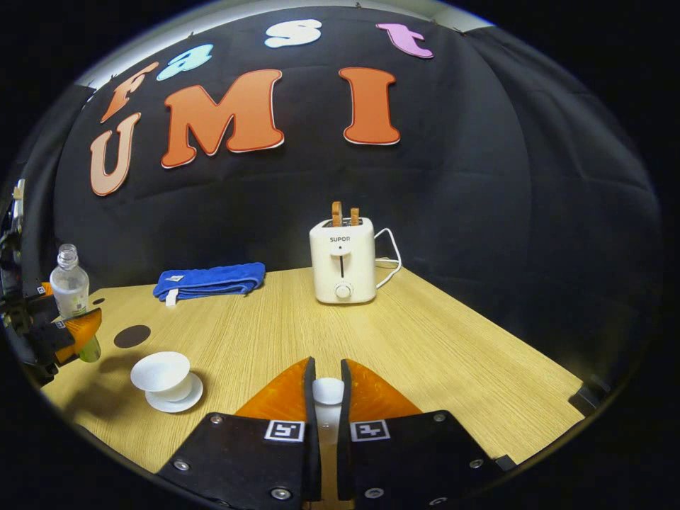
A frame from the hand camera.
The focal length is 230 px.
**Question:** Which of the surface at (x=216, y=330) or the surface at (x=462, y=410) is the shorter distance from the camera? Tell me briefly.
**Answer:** The surface at (x=462, y=410), I think.

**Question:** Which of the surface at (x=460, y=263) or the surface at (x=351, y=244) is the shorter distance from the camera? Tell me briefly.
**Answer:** The surface at (x=351, y=244), I think.

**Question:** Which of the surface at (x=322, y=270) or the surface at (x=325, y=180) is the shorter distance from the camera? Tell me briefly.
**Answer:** The surface at (x=322, y=270), I think.

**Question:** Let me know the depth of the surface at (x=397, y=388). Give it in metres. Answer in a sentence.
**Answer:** That's 0.219 metres.

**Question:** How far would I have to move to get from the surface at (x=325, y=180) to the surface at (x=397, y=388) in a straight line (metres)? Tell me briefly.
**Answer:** roughly 0.599 metres

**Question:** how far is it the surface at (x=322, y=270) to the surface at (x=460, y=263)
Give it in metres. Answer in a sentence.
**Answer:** It's about 0.483 metres.

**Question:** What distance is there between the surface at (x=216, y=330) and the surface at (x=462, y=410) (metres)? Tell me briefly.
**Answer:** Estimated: 0.437 metres.

